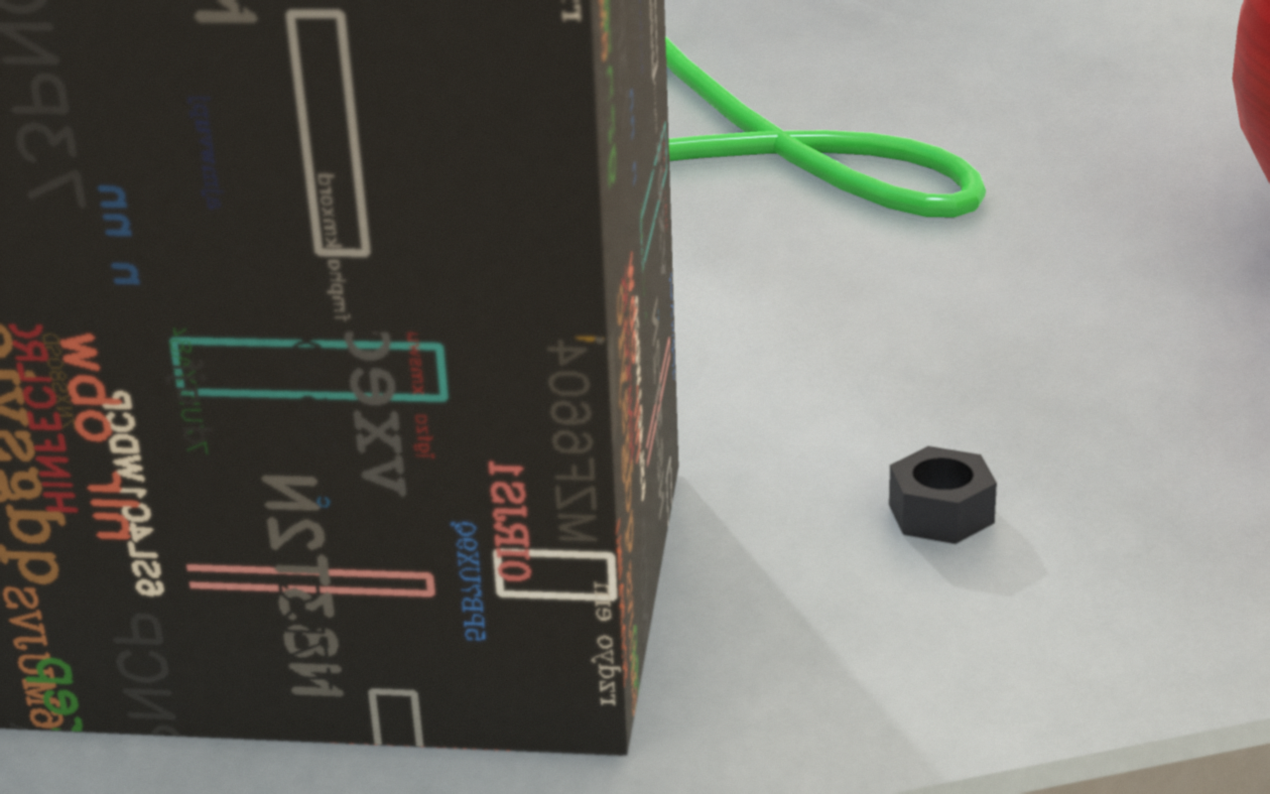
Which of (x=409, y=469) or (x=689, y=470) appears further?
(x=689, y=470)

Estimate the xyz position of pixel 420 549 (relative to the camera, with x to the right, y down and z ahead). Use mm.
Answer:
(-24, 17, 244)

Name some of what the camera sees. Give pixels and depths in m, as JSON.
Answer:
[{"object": "nut", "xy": [942, 494], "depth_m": 0.290}]

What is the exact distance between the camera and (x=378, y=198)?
222 millimetres

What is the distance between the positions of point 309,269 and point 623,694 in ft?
0.203

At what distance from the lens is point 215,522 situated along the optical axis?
245 millimetres

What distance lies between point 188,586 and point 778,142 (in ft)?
0.602

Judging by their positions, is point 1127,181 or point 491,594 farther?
point 1127,181

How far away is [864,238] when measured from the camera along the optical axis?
0.373 m

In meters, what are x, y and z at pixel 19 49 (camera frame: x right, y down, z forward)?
(-0.061, -0.035, 0.219)

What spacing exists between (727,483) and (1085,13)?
0.199 meters

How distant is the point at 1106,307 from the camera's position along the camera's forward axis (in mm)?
349

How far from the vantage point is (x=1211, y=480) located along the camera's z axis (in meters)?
0.303

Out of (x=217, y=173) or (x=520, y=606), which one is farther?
(x=520, y=606)

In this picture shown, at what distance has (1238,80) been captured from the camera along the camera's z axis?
351 mm

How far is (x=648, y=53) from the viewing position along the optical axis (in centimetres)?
25.9

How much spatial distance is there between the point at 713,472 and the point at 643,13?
8.0 cm

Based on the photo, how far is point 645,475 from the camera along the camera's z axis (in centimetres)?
26.7
